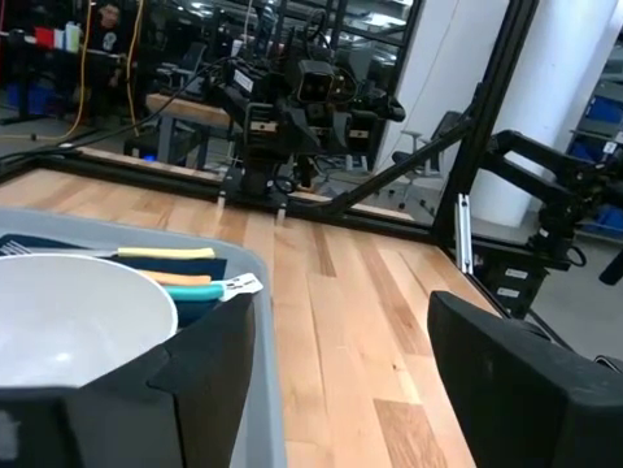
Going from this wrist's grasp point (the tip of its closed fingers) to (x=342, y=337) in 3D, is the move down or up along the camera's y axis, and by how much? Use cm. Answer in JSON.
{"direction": "down", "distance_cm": 8.9}

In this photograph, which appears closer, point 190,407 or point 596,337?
point 190,407

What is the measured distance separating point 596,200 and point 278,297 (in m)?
0.64

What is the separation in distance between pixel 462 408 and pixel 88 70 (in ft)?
14.77

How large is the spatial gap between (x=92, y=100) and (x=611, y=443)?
14.959 feet

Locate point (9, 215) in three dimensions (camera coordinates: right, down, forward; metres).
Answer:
(-0.347, -0.022, 0.476)

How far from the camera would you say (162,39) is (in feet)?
11.89

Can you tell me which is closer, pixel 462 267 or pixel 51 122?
pixel 462 267

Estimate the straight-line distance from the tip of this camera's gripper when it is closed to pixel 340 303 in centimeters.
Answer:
41.1

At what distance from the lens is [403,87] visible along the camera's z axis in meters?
4.62

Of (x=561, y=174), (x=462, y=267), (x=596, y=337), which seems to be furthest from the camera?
(x=596, y=337)

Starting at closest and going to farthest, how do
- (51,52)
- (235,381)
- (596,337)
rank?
(235,381) → (596,337) → (51,52)

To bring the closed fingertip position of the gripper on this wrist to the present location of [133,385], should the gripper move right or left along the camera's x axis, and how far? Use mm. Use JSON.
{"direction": "left", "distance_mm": 35}

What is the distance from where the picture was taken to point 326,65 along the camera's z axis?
59.2cm

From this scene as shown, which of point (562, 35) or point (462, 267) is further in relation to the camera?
point (562, 35)

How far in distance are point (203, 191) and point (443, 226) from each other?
448mm

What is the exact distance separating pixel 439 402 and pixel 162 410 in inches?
14.93

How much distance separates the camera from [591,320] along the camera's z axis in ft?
9.58

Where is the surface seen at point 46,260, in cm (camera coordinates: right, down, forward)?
(-18.5, 1.8, 28.8)

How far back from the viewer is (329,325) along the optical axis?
46.0cm

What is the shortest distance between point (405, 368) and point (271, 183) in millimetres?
455

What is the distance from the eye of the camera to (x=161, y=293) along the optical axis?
0.28 metres

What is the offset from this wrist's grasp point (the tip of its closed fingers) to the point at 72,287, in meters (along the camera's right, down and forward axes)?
(-0.176, 0.017, 0.180)

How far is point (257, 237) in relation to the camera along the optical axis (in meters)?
0.65

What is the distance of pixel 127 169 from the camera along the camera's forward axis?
75.5 cm

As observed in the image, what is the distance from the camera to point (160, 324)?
0.863 feet

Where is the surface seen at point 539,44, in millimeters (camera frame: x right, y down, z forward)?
(2112, -1752, 3900)
